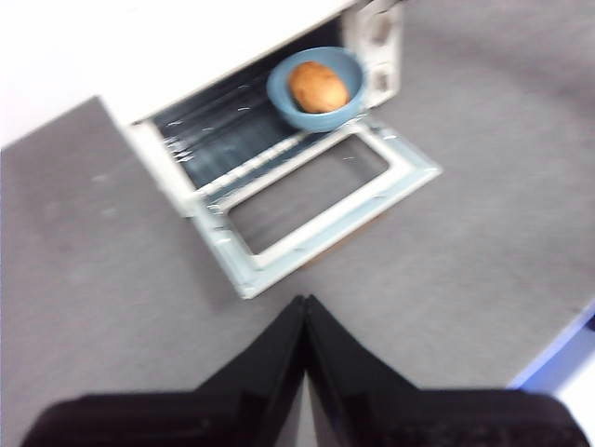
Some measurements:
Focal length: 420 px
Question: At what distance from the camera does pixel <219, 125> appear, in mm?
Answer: Pixel <219, 125> sits about 632 mm away.

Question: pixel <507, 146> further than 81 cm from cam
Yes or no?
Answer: No.

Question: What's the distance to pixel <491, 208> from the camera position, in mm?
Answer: Looks like 542 mm.

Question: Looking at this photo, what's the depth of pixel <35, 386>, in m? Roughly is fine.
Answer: About 0.50 m from the camera.

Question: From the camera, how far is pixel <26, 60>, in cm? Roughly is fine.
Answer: Roughly 66 cm.

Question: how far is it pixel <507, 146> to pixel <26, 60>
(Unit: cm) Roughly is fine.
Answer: About 74 cm apart.

